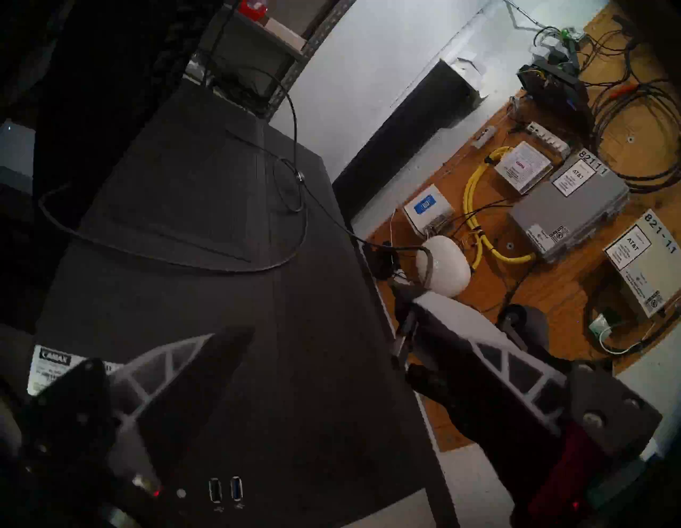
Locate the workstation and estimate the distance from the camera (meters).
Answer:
[295,368], 0.218 meters

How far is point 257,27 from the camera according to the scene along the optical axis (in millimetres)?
870

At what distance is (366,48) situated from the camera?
4.143 feet

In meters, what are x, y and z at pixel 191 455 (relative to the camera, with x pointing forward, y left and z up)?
(0.130, 0.087, -0.114)

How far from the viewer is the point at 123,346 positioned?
14.1cm

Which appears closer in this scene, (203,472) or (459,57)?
(203,472)

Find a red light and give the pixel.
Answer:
(157, 492)

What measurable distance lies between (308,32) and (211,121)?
3.994 ft

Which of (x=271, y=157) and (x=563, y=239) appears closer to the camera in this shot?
(x=271, y=157)

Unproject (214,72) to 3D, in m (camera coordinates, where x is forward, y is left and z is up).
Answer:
(1.070, 0.584, 0.891)

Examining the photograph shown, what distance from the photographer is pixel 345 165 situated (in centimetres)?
178.7

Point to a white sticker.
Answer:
[51, 368]

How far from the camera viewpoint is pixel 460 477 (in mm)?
907

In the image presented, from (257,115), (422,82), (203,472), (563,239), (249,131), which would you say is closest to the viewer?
(203,472)

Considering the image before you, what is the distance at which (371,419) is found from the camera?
0.235 metres

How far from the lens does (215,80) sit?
106.5 centimetres

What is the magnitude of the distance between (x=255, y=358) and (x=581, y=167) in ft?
3.578

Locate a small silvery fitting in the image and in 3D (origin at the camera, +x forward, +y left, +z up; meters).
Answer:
[300, 176], at (0.456, 0.069, 0.154)

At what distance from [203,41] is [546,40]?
1698 millimetres

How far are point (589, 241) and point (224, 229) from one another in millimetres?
1094

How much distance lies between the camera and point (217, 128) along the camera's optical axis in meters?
0.377
